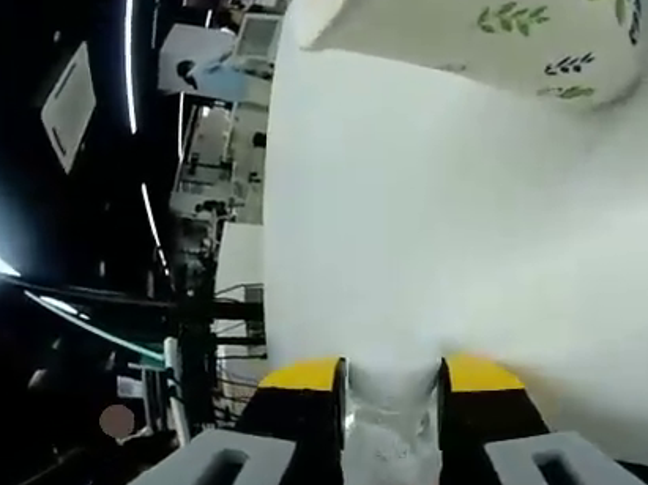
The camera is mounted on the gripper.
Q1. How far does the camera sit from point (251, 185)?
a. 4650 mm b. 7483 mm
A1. a. 4650 mm

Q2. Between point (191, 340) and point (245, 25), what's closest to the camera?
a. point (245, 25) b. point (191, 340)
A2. b. point (191, 340)

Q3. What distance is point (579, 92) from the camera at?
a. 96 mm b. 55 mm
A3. b. 55 mm

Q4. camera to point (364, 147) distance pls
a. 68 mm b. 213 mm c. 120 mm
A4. b. 213 mm

